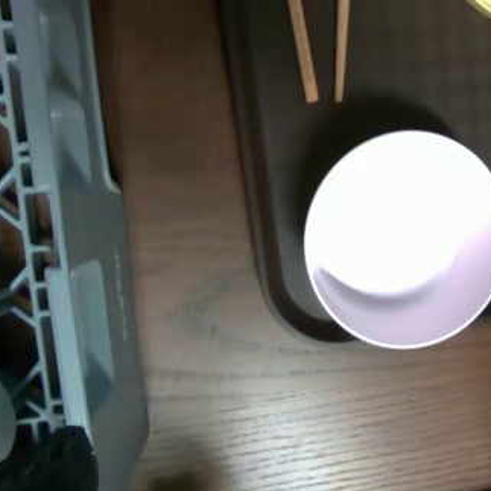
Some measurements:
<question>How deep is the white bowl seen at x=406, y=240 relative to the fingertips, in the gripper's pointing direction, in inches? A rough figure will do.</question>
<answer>9 inches from the fingertips.</answer>
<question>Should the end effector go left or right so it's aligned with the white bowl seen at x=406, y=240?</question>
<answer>Right for the white bowl seen at x=406, y=240.</answer>
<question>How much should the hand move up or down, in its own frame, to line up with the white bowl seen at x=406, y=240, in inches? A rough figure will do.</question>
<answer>It's 2 inches down.</answer>
